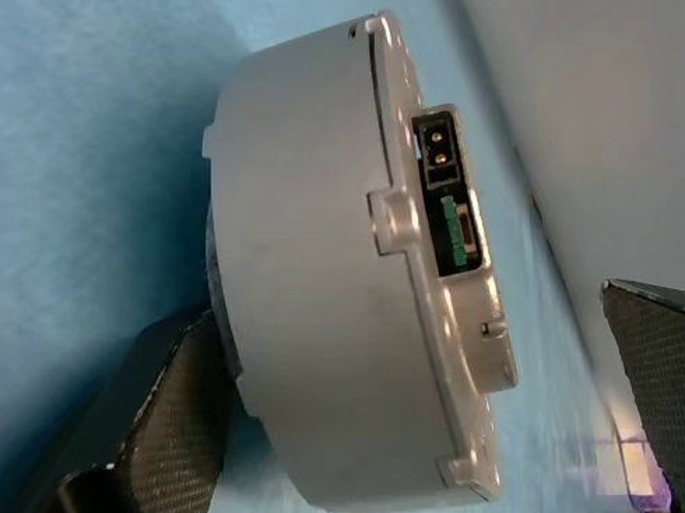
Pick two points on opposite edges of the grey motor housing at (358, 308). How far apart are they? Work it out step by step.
Actual size ≈ 8.1 cm
Edges: (298, 39), (404, 508)
Size in the image = √((404 − 298)² + (508 − 39)²) = 481 px
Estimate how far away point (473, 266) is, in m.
0.088
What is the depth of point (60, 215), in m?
0.082
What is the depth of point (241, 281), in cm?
7.5
